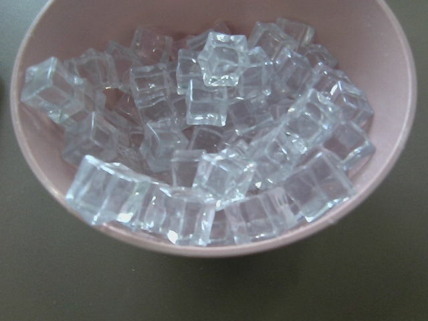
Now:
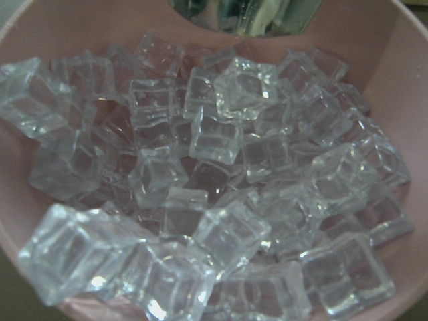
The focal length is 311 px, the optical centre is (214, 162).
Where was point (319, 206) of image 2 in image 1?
[296, 143]
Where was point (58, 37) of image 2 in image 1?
[66, 42]
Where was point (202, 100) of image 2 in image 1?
[190, 75]
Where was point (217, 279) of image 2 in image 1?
[217, 206]
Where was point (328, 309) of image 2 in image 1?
[308, 219]
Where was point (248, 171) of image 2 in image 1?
[237, 129]
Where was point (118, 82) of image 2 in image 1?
[120, 73]
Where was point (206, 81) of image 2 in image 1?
[193, 60]
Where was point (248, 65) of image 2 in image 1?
[221, 37]
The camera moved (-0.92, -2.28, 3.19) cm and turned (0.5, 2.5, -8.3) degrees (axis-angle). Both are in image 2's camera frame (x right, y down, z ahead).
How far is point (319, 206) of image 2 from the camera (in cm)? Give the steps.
Match in image 1: (296, 143)
Lens distortion: small
Without the rotation = (296, 143) rotated by (-0.5, -2.5, 8.3) degrees = (283, 157)
Disparity in y = 157 - 206 = -49 px
Pixels from centre = 157 - 162 = -5 px
Depth = (focal length · move down - pixels from centre · move ahead) / disparity = (311 · (-2.28) - (-5) · 3.19) / (-49) = (-709.08 - (-15.95)) / (-49) = -693.13 / (-49) = 14.1 cm
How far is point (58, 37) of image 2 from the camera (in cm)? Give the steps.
Match in image 1: (66, 42)
Lens distortion: small
Without the rotation = (66, 42) rotated by (-0.5, -2.5, 8.3) degrees = (69, 21)
Disparity in y = 21 - 37 = -16 px
Pixels from centre = 21 - 162 = -141 px
Depth = (focal length · move down - pixels from centre · move ahead) / disparity = (311 · (-2.28) - (-141) · 3.19) / (-16) = (-709.08 - (-449.79)) / (-16) = -259.29 / (-16) = 16.2 cm
